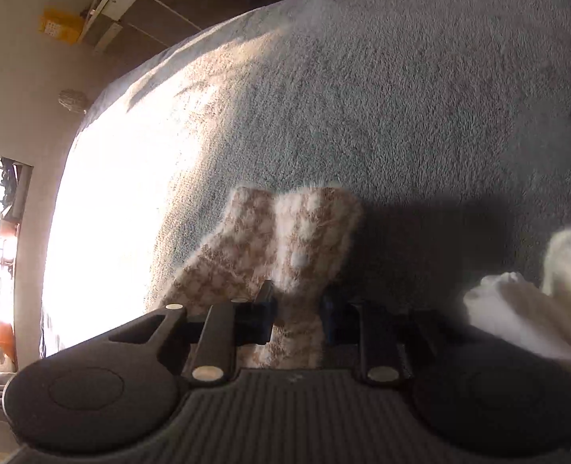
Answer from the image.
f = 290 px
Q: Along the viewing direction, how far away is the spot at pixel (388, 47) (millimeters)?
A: Its depth is about 176 mm.
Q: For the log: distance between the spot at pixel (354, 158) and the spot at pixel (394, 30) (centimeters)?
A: That's roughly 11 cm.
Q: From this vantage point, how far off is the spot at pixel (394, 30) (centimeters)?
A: About 17 cm from the camera.
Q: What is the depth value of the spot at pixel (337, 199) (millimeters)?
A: Maybe 128 mm.
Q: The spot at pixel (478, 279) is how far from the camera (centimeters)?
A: Close to 12 cm.
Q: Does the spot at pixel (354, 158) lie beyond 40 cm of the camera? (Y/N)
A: N.
